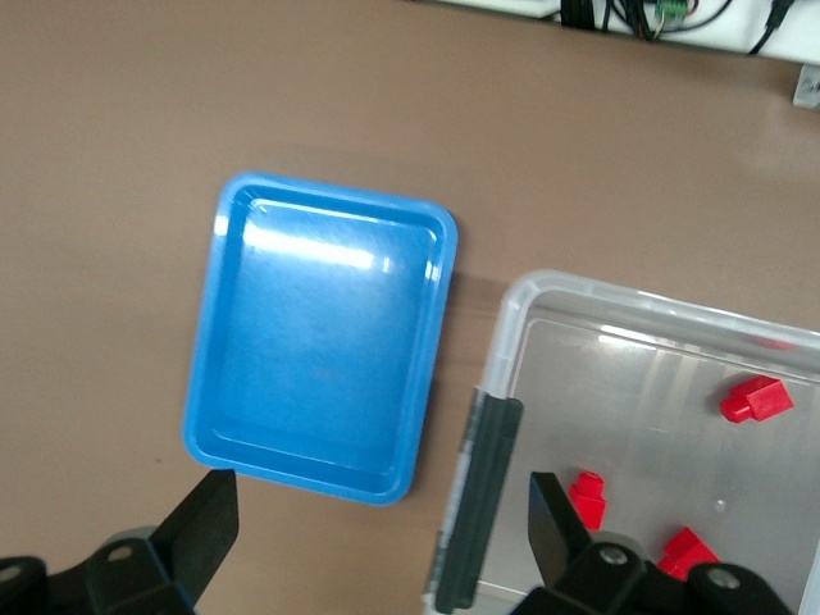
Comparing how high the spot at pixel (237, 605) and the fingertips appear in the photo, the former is lower.
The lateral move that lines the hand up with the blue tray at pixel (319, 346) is 9.8 centimetres left.
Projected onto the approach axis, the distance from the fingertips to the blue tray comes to 40.5 centimetres.
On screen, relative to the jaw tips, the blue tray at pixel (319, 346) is higher.
